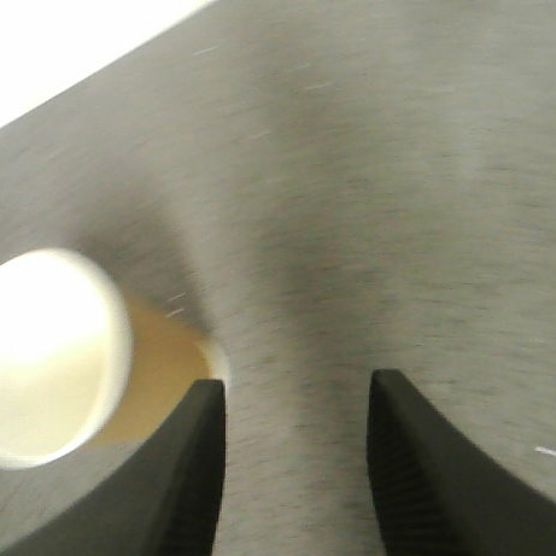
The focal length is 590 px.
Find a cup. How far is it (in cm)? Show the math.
Pixel: (57, 362)
Edges: (0, 265), (119, 442)
Span in pixels = sqrt((119 - 0)^2 + (442 - 265)^2) = 213 px
True span ≈ 9.5 cm
Depth = focal length * true span / span in pixels = 590 * 9.5 / 213 = 26.3 cm
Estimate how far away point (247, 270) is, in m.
0.38
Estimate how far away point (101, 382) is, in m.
0.24
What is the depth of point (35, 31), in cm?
40.7
